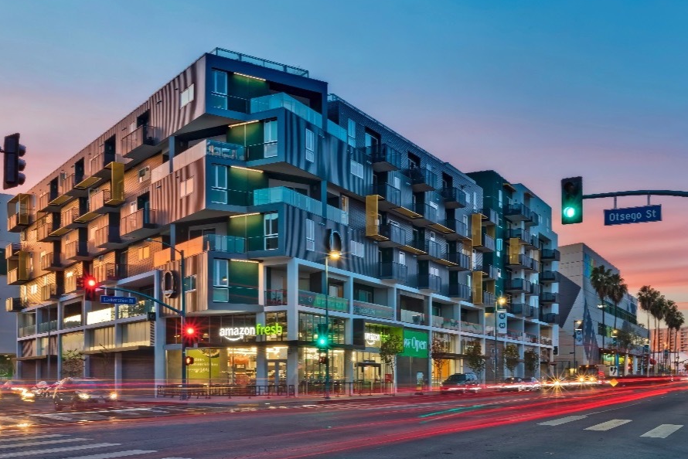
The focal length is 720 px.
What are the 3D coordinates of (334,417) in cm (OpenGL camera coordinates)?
(-33, -637, -2440)

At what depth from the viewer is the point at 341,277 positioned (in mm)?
58528

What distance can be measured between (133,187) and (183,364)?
23953 mm

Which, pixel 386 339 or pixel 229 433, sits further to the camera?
pixel 386 339

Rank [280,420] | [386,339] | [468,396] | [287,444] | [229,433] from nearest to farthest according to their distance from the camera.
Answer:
[287,444] < [229,433] < [280,420] < [468,396] < [386,339]

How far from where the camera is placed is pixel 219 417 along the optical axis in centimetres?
2578

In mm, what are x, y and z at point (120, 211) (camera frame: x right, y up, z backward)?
(-20552, 1670, -66177)

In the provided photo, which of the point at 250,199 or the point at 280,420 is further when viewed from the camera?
the point at 250,199

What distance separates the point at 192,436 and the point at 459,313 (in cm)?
6341

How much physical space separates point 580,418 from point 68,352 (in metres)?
63.1

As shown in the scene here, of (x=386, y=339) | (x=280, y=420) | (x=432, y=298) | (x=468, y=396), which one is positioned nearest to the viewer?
(x=280, y=420)

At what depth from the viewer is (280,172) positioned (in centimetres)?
5423

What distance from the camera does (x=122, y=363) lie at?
65.1 m

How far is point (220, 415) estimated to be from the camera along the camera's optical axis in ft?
90.7

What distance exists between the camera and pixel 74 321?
74898 mm

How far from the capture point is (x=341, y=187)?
58.1m

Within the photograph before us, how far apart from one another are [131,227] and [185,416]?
33.9 meters

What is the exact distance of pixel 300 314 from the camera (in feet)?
173

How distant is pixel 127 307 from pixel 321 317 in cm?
1894

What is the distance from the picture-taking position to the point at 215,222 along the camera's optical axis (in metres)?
55.2

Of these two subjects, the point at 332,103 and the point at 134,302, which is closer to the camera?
the point at 134,302

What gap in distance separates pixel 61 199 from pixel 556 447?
7087 cm

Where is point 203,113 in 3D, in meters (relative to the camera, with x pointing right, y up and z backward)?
(-10.09, 8.31, -51.95)
